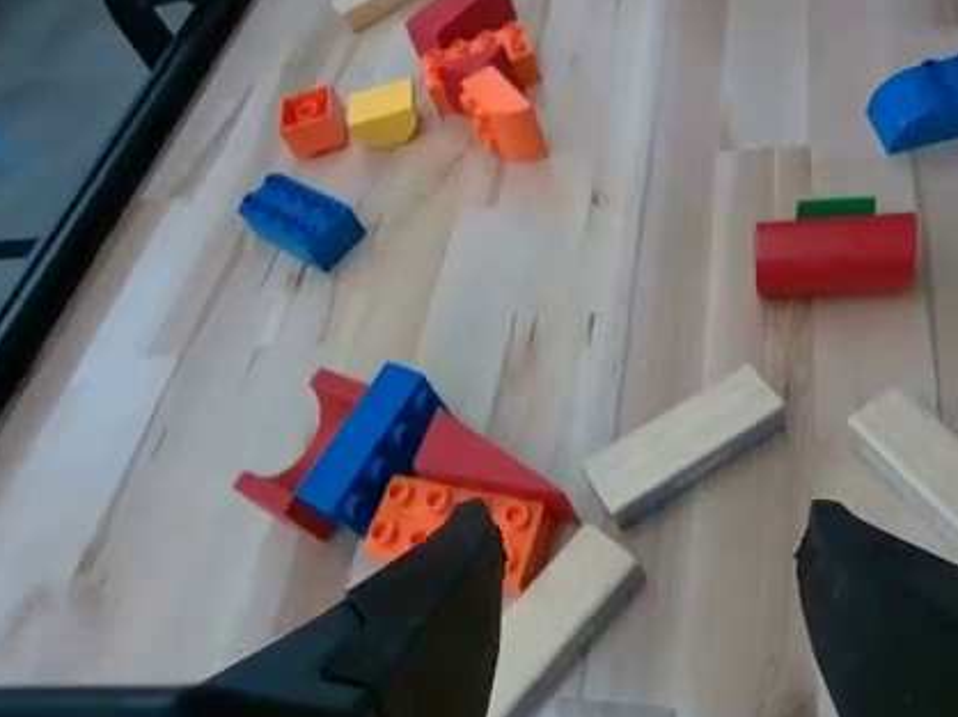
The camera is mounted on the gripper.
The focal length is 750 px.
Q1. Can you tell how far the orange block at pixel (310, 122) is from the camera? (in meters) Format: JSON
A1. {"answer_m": 0.421}

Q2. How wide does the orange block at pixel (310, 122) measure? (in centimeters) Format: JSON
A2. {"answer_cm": 3.7}

